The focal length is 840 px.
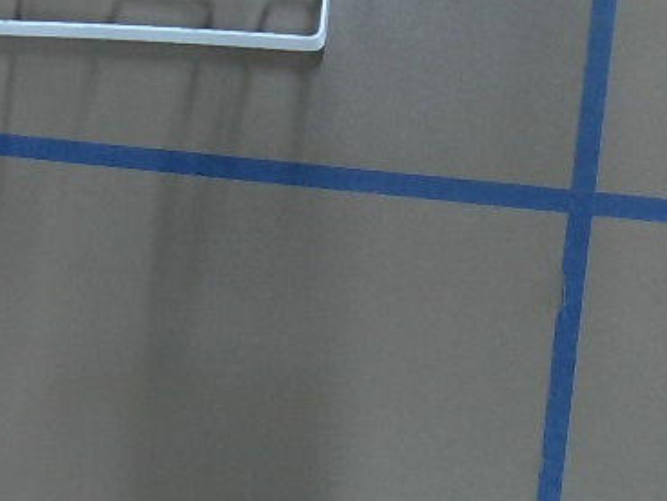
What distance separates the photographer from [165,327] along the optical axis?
360mm

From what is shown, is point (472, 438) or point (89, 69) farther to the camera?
point (89, 69)

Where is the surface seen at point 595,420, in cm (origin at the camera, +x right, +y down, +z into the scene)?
(10.8, 7.0, 34.7)

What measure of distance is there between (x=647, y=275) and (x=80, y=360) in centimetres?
24.3

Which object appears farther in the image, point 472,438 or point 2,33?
point 2,33

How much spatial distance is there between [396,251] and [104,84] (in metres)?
0.15

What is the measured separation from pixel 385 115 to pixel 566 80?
0.252 ft

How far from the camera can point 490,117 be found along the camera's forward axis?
0.36 meters

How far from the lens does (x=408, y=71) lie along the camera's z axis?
0.36 meters

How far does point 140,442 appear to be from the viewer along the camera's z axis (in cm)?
35.6

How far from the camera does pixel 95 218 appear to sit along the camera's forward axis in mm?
366

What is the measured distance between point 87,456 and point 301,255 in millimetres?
128

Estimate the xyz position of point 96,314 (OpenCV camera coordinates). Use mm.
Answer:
(-103, 28, 362)

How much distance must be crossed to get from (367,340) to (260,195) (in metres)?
0.08

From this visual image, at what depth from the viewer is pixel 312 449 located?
35.2cm

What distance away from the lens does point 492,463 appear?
0.35 meters

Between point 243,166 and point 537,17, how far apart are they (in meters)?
0.14

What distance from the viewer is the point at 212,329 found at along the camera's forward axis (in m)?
0.36

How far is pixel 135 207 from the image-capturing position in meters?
0.36

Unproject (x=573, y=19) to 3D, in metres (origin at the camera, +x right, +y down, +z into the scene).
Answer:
(0.101, -0.097, 0.363)
